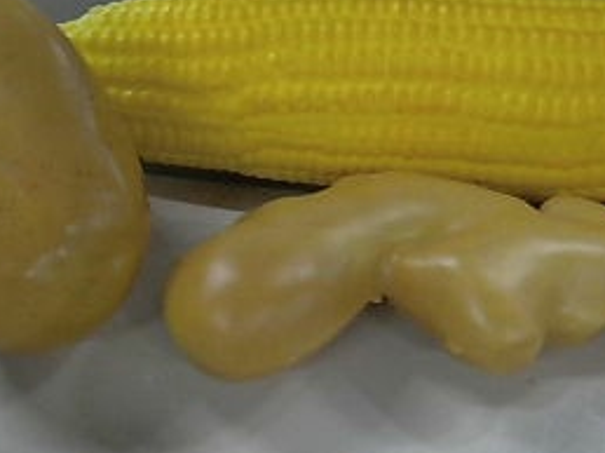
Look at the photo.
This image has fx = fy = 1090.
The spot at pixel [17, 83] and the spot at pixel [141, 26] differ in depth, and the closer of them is the spot at pixel [17, 83].
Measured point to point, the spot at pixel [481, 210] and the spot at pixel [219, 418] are 0.076 meters apart.
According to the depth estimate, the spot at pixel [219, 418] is 0.243 meters from the camera.
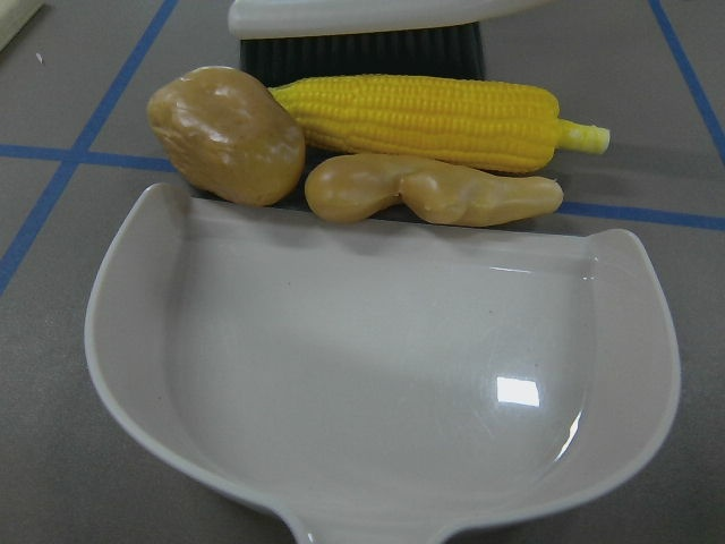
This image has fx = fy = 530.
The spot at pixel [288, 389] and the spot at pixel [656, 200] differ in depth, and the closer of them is the spot at pixel [288, 389].
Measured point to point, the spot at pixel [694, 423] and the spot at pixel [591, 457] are 0.061 meters apart.
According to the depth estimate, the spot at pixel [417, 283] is 0.262 meters from the camera.
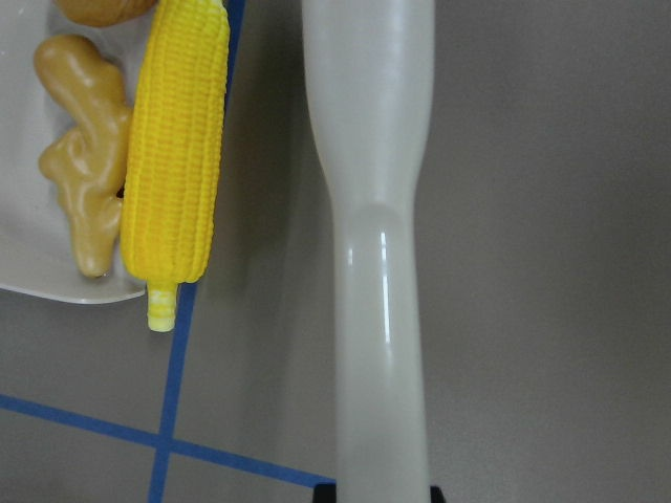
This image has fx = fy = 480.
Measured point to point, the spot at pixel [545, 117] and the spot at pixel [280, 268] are 0.176 meters apart.
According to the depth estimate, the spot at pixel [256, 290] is 0.303 meters from the camera.
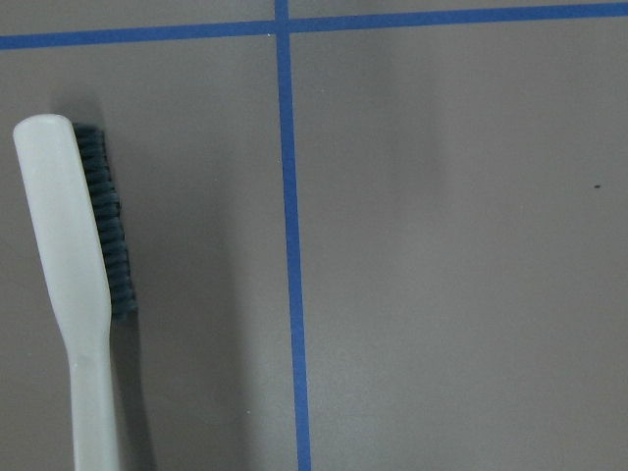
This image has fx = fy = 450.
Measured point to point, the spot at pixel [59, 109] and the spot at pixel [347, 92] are 0.215 meters apart.
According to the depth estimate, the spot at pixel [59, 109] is 0.338 meters from the camera.
